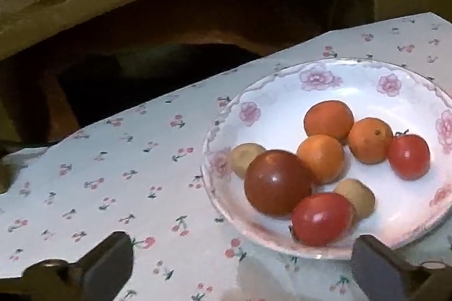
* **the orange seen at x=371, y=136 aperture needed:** 0.027 meters
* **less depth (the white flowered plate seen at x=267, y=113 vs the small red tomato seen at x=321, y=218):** The small red tomato
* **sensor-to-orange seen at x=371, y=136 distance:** 0.264 meters
